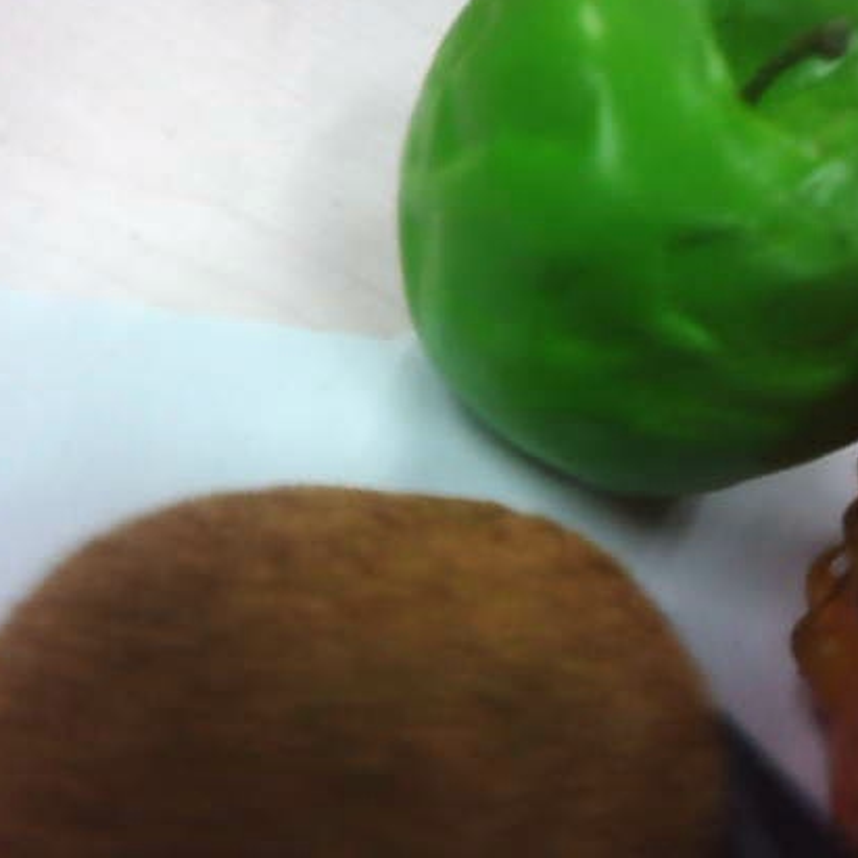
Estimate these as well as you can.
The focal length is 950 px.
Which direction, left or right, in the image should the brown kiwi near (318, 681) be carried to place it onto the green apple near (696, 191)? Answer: right
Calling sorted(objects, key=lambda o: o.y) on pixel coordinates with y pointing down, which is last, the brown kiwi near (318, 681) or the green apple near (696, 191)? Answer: the brown kiwi
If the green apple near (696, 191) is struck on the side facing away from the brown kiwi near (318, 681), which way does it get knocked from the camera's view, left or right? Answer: left
